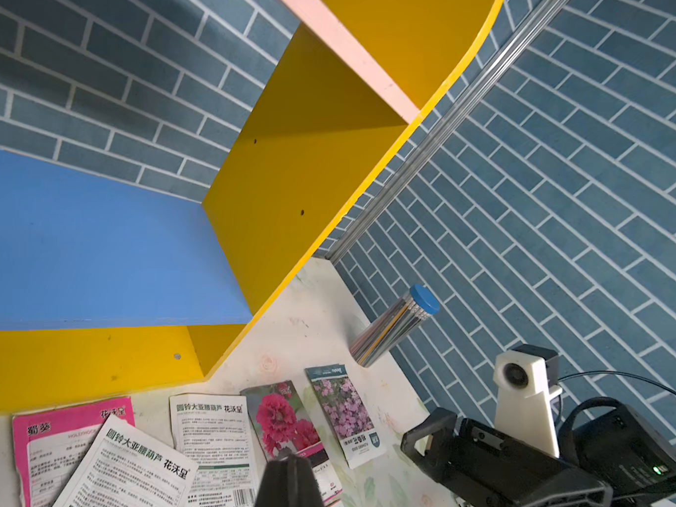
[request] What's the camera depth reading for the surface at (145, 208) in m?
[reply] About 0.373 metres.
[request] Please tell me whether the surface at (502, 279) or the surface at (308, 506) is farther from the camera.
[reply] The surface at (502, 279).
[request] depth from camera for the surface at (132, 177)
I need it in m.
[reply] About 0.540 metres.
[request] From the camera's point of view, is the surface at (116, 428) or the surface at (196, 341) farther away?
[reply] The surface at (196, 341).
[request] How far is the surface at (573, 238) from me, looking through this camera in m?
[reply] About 0.760 metres.
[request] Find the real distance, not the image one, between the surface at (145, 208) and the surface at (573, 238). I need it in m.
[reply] About 0.800 metres.
